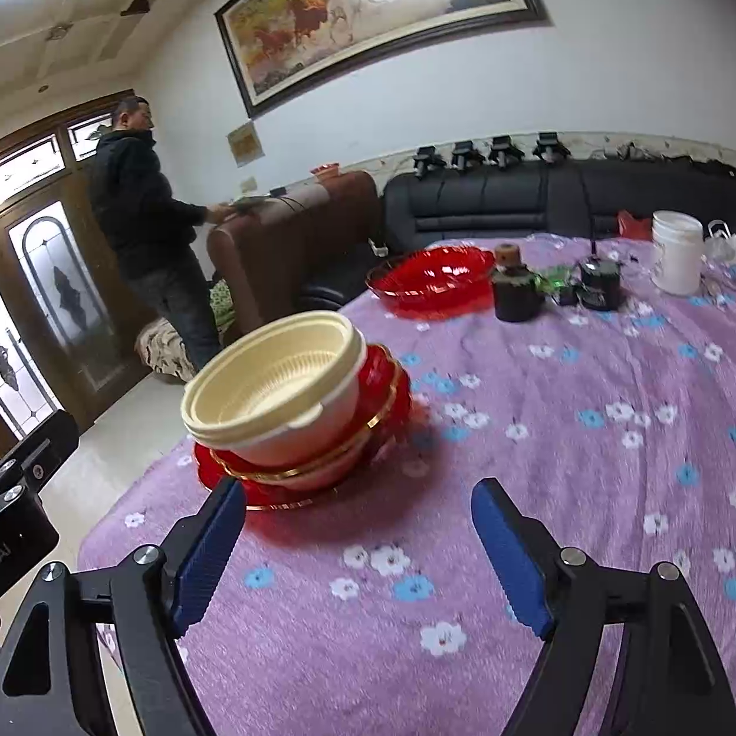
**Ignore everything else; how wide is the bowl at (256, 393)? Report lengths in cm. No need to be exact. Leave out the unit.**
13

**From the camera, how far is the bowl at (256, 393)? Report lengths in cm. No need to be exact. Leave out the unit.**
32

